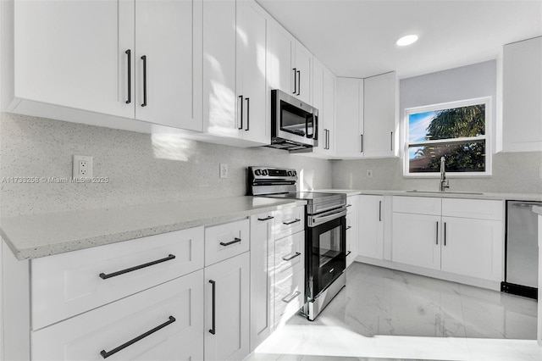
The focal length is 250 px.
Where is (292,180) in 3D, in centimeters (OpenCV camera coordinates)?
(24, 0, 278)

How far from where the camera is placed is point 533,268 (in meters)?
2.26

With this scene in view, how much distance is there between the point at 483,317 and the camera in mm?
1998

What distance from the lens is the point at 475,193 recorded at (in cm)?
285

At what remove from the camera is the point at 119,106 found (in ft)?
3.55

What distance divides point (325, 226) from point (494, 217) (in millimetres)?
1749

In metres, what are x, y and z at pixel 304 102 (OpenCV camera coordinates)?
(0.34, -0.80, 2.55)

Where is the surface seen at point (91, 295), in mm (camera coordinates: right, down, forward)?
(-535, 341, 743)

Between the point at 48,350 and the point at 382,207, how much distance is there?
3059 millimetres

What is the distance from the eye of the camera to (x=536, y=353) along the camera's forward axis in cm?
156

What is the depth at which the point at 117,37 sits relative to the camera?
1.06 meters

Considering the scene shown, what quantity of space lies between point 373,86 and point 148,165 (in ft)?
9.79

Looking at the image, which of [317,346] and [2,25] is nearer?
[2,25]

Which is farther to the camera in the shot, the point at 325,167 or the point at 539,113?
the point at 325,167

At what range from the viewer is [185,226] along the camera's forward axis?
1.01 meters

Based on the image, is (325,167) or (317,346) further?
(325,167)

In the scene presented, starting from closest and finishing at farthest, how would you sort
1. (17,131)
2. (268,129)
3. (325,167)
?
(17,131) < (268,129) < (325,167)

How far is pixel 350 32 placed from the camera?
2.33 meters

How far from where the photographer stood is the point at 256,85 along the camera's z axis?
188cm

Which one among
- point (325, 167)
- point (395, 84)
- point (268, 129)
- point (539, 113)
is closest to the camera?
point (268, 129)

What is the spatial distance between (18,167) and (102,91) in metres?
0.50

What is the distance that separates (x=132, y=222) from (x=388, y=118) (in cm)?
317

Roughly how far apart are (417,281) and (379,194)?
101cm
